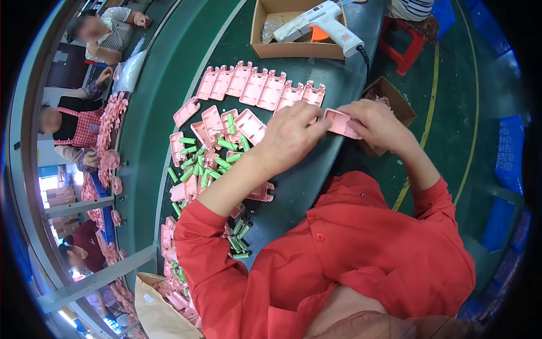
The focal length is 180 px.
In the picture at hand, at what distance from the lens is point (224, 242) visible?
28.0 centimetres

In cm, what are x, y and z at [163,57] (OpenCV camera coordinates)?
(-42.5, -43.6, 48.5)

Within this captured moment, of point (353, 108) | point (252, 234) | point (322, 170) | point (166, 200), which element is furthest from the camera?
point (166, 200)

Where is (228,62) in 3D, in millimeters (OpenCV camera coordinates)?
(-112, -280, 390)

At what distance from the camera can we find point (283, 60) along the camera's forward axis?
359 mm

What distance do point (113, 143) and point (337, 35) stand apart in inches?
42.00

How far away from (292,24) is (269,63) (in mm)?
118

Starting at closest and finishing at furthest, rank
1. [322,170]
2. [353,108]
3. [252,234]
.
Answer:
[353,108] → [322,170] → [252,234]

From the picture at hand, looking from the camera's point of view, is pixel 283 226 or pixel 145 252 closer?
pixel 283 226

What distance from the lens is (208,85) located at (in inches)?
15.93

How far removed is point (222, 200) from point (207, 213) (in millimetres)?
34

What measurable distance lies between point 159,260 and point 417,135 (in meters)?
1.821

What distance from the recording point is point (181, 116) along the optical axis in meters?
0.433

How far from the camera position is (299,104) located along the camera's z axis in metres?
0.253

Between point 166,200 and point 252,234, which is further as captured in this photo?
point 166,200

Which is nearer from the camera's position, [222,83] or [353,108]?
[353,108]

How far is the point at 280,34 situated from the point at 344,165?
38.5 centimetres

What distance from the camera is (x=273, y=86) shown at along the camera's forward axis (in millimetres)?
363

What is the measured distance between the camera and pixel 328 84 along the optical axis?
1.123 feet

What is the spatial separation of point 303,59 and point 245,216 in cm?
40.3

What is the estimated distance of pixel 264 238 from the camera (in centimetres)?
40.8

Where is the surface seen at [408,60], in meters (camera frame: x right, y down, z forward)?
(1.019, -0.802, 0.793)

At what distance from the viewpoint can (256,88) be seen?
37.5 cm
